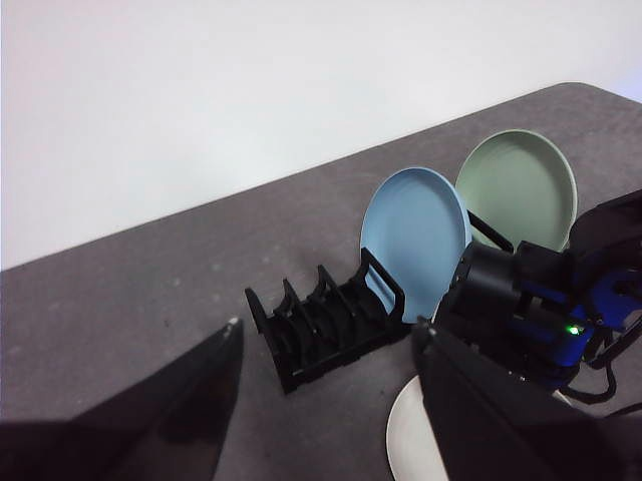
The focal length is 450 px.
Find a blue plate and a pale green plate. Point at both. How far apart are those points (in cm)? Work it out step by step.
Blue plate: at (415, 230), depth ≈ 59.9 cm
Pale green plate: at (516, 180), depth ≈ 62.0 cm
Difference across the image ≈ 15.5 cm
Depth difference = 62.0 − 59.9 = 2.1 cm
Total distance = √(difference across the image² + depth difference²) = √(15.5² + 2.1²) = 15.6 cm
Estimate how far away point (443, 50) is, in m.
0.907
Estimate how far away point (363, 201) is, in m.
0.827
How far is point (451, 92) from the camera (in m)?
0.974
